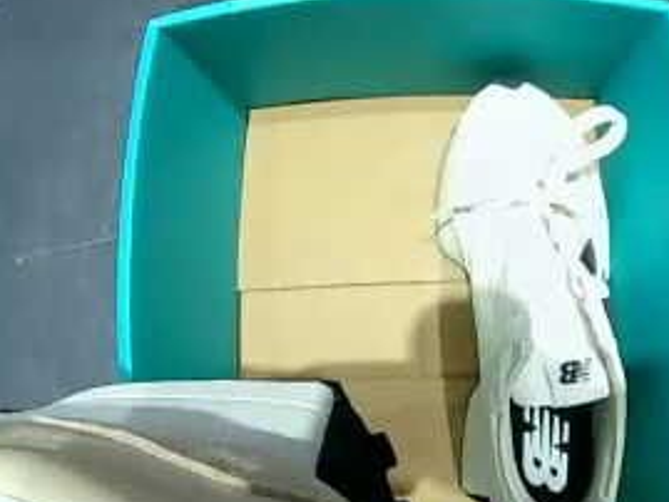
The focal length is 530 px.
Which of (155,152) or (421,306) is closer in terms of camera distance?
(155,152)

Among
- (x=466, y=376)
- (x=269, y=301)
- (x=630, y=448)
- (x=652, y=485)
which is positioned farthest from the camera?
(x=269, y=301)

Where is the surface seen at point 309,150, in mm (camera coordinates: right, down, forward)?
(-20, -76, 393)

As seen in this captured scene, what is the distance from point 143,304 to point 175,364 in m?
0.045

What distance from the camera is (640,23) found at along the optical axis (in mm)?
255

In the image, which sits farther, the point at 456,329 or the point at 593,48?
the point at 456,329

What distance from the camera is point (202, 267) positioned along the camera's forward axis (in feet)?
1.090

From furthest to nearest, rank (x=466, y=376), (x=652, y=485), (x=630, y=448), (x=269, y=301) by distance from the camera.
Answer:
(x=269, y=301) → (x=466, y=376) → (x=630, y=448) → (x=652, y=485)

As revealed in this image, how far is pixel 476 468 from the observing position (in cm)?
30.7

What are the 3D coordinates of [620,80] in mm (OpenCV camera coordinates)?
(185, -128, 312)

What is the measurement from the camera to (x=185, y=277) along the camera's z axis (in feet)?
1.020

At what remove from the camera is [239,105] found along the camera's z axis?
1.290 ft

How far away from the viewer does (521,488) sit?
23.8 cm

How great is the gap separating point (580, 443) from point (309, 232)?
0.769ft

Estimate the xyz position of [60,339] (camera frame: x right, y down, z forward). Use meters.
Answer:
(-0.240, 0.062, 0.411)

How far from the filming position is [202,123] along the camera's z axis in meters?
0.337

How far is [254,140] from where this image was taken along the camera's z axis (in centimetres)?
40.2

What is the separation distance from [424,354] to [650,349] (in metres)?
0.153

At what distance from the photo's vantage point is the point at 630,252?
0.980 ft

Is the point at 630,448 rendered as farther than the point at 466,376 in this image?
No

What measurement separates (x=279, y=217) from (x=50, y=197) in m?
0.229

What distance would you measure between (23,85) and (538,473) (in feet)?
1.929

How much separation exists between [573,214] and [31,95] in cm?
50.8
